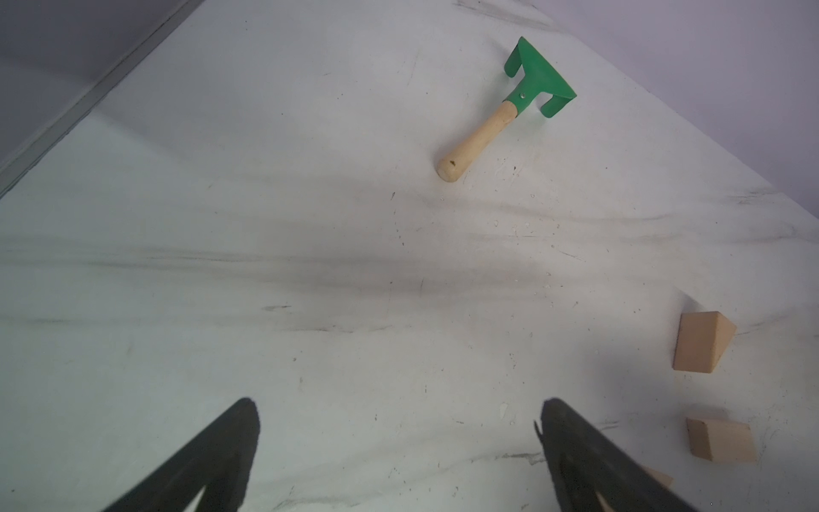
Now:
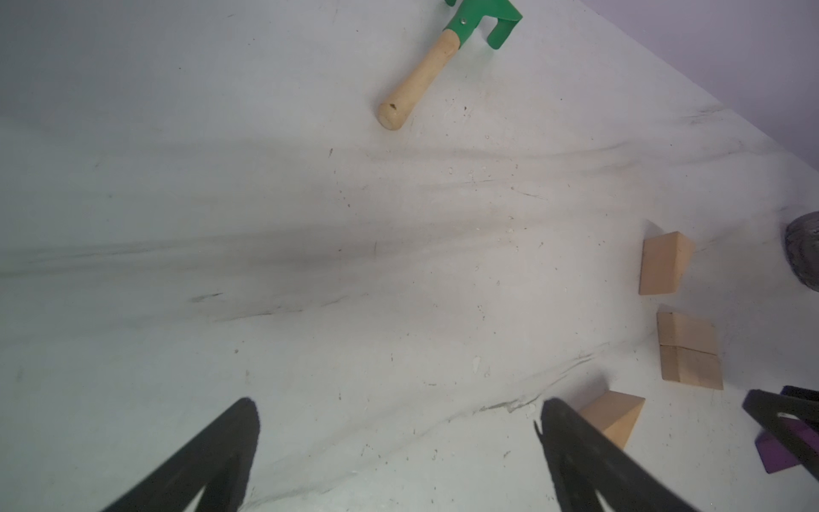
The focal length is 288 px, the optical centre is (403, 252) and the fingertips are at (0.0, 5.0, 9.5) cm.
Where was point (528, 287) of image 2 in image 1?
[559, 343]
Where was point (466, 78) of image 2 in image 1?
[518, 141]
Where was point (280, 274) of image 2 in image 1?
[338, 297]
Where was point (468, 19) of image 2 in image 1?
[526, 94]
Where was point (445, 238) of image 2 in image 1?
[485, 285]
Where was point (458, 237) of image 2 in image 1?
[497, 286]
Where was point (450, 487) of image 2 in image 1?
out of view
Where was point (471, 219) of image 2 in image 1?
[511, 270]
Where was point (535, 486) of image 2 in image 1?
out of view
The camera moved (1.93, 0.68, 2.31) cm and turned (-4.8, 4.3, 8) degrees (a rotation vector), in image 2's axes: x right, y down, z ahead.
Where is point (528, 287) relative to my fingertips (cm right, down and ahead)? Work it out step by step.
Match in image 1: (559, 343)
Lens distortion: small
With the camera's turn undone = (559, 343) rotated by (4.8, -4.3, -8) degrees = (538, 295)
Disparity in x = 538 - 528 = 10 px
Pixels from centre = 538 - 403 = 135 px
Depth = (focal length * move right - pixels from centre * move ahead) / disparity = (288 * 1.93 - 135 * 2.31) / 10 = (555.84 - 311.85) / 10 = 243.99 / 10 = 24.4 cm
Right of the camera ~ 10.6 cm
Down from the camera ~ 2.8 cm
Offset = (right, down, depth) - fingertips = (10.6, 2.8, 24.4) - (0.0, 5.0, 9.5) = (10.6, -2.2, 14.9) cm
Between the fingers? no
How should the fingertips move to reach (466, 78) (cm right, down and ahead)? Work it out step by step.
Match in image 1: (518, 141)
Lens distortion: small, but non-square pixels can throw off triangulation
Depth by eye ~ 26.5 cm
Right of the camera ~ 5.8 cm
Down from the camera ~ -15.0 cm
Offset = (right, down, depth) - fingertips = (5.8, -15.0, 26.5) - (0.0, 5.0, 9.5) = (5.8, -20.0, 17.0) cm
Between the fingers? no
